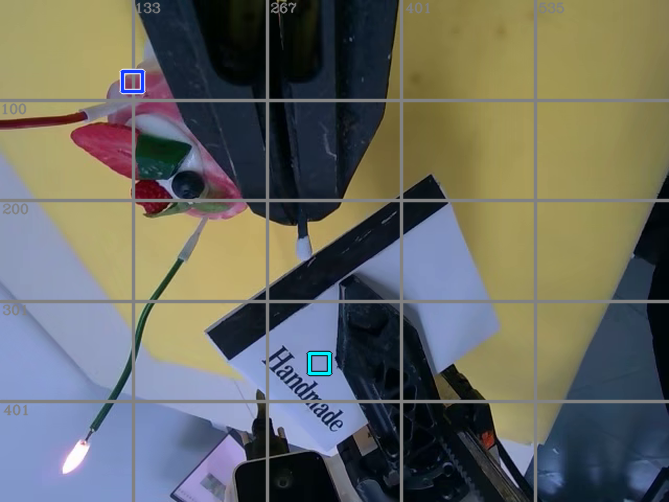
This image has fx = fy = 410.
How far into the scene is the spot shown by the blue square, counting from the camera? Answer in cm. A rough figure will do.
Maybe 19 cm.
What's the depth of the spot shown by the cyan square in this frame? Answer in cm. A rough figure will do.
I'd estimate 13 cm.
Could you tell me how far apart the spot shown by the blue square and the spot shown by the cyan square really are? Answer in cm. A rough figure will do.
~15 cm
